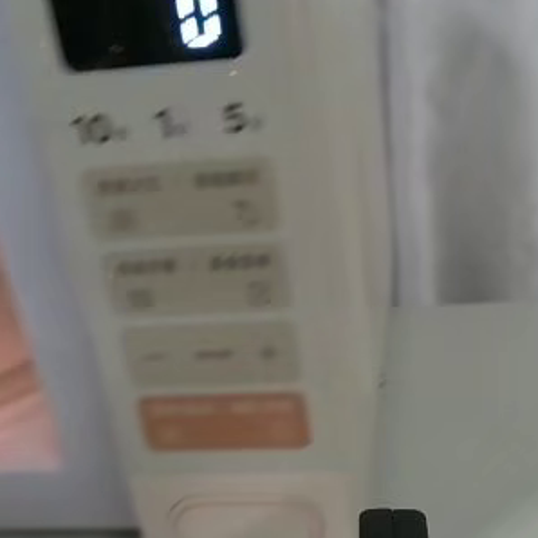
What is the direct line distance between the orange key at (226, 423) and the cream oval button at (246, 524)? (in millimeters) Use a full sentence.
In the real scene, the orange key at (226, 423) and the cream oval button at (246, 524) are separated by 45 millimeters, point to point.
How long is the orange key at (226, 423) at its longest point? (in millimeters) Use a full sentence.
At full length, the orange key at (226, 423) measures close to 58 millimeters.
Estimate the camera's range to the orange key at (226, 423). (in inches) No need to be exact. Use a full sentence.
The distance from the camera to the orange key at (226, 423) is 10 inches.
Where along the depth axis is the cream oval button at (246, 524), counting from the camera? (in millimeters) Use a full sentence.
The depth of the cream oval button at (246, 524) is 263 millimeters.
